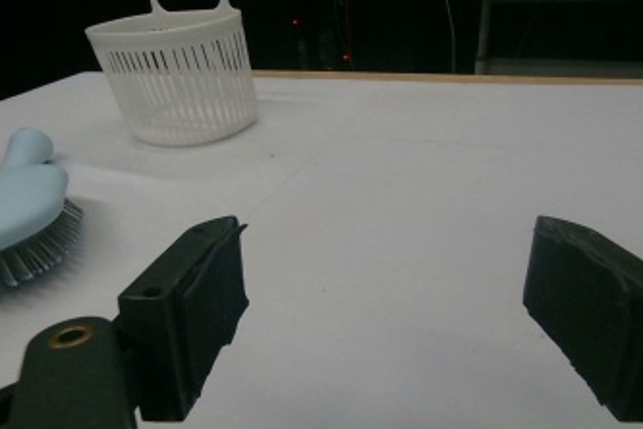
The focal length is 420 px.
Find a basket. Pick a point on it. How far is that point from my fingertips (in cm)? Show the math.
Where the fingertips would meet: pixel (384, 256), depth ≈ 11.2 cm
Basket: pixel (170, 53), depth ≈ 31.2 cm
Ahead = object depth − fingertip depth = 31.2 − 11.2 = 20.0 cm
Right of the fingertips ≈ -14.3 cm
Down from the fingertips ≈ -14.0 cm
Straight-line distance = √(ahead² + right² + down²) = √(20.0² + (-14.3)² + (-14.0)²) = 28.3 cm
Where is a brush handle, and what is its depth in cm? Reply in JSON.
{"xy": [27, 151], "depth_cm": 31.6}
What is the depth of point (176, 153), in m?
0.355
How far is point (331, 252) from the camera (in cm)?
22.6
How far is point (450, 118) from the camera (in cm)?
35.9
